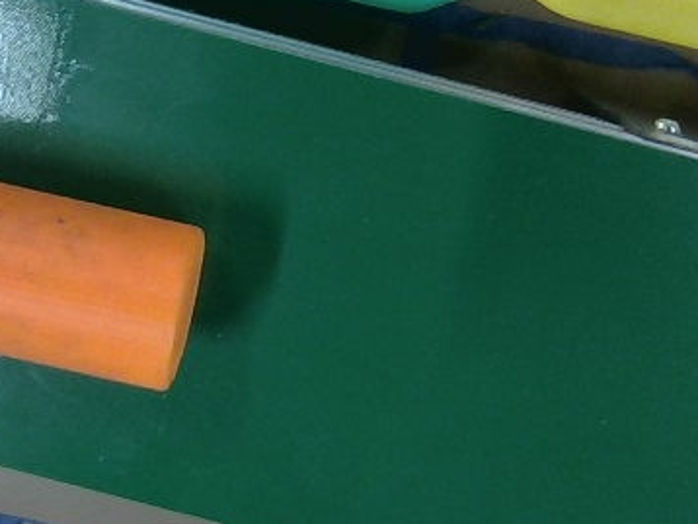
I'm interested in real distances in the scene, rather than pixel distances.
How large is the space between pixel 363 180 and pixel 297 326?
4.8 centimetres

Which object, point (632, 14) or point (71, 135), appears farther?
point (632, 14)

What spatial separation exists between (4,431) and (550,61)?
0.703ft

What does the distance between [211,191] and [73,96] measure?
4.6 centimetres

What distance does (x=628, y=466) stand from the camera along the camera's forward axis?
0.917 feet

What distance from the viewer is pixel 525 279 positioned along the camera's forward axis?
0.26 m

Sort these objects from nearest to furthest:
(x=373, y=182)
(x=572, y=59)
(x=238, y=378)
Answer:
(x=373, y=182), (x=238, y=378), (x=572, y=59)

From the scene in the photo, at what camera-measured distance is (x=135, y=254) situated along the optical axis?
23.3cm

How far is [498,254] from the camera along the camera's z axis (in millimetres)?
257

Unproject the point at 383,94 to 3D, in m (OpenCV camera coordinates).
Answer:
(0.009, -0.044, 0.242)

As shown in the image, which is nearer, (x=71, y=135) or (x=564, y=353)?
(x=71, y=135)

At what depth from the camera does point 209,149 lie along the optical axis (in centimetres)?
24.7

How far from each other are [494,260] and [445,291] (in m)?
0.02

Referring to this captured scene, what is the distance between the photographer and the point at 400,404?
27.2 centimetres

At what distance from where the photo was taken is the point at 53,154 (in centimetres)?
24.8

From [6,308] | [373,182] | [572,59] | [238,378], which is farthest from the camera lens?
[572,59]

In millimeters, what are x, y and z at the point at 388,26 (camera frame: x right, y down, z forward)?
(13, -79, 305)

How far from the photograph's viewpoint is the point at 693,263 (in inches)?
10.17

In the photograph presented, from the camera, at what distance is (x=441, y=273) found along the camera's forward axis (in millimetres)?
259

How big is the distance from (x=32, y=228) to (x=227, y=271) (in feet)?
0.18

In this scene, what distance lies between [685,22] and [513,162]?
76 millimetres

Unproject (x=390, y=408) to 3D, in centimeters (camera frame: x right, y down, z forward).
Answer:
(1.2, 4.4, 27.2)

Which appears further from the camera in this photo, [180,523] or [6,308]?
[180,523]
